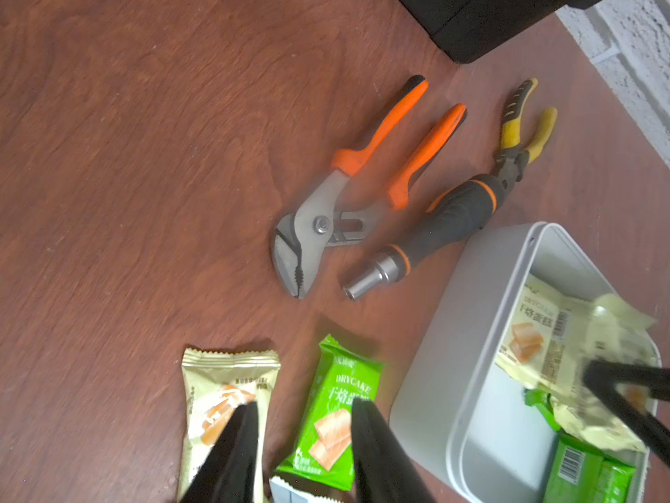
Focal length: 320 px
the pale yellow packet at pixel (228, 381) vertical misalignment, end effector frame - Down 5.5 cm
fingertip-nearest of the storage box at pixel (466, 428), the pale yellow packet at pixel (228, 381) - The pale yellow packet
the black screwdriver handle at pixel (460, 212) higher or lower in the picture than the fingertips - Higher
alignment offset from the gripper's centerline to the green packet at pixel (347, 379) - Right 2.4 cm, down 7.6 cm
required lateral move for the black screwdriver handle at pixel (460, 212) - Right
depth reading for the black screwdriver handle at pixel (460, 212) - 22.9 cm
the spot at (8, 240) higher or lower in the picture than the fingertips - Higher
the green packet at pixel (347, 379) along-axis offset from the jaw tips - 7.3 cm
